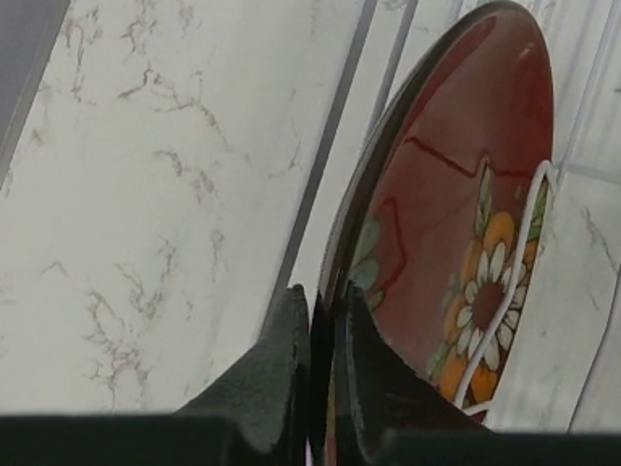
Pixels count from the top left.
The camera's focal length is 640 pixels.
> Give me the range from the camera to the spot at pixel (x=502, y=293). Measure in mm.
236 mm
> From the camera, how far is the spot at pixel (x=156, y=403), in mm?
313 mm
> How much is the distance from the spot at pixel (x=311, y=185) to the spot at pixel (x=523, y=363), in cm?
12.3 cm
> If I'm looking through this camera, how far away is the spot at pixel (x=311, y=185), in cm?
29.9 cm
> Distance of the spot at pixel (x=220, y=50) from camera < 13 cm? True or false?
False
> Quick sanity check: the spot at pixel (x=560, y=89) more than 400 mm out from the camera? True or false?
False
